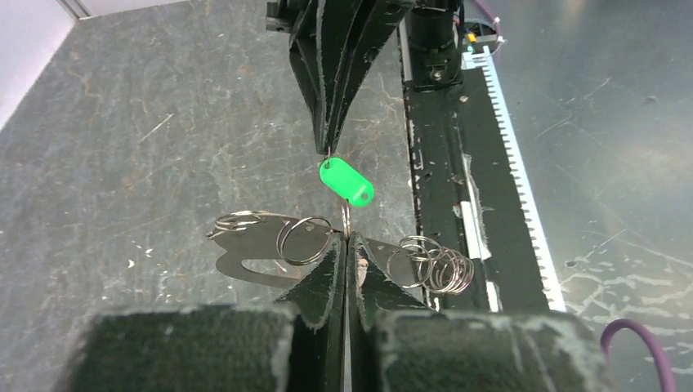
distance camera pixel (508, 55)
51.3 centimeters
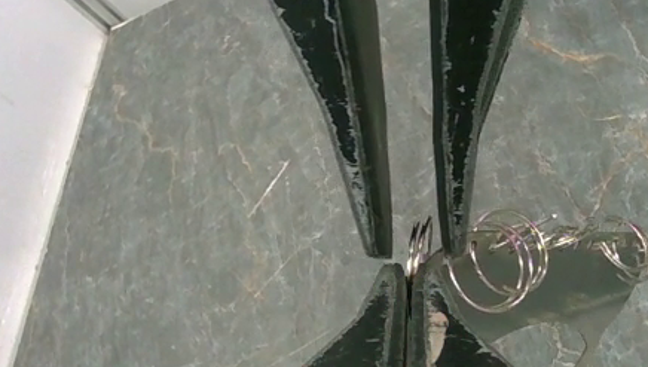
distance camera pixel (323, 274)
56.0 centimeters
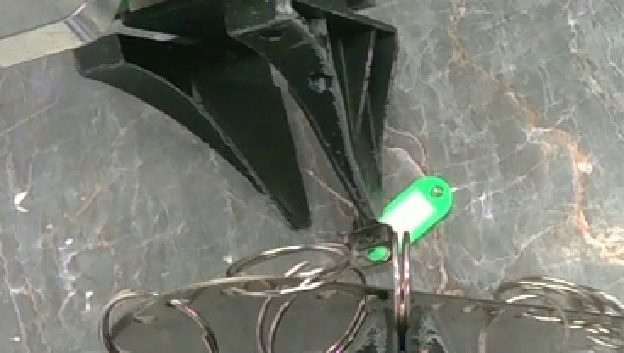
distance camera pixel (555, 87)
32.8 centimeters
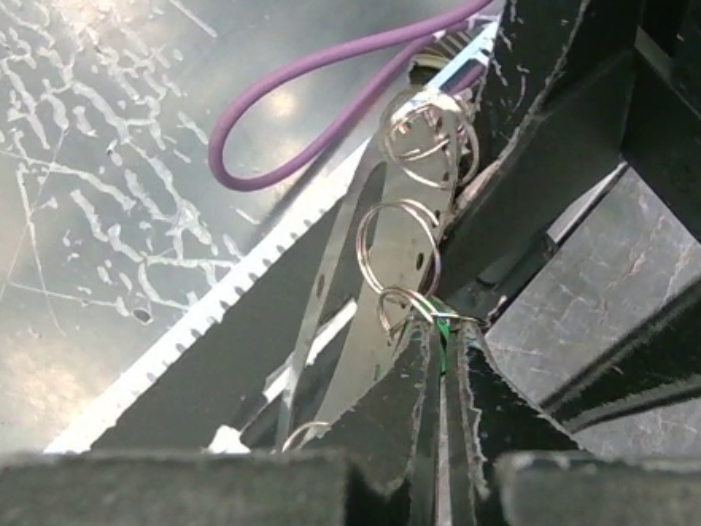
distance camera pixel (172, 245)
40.8 centimeters
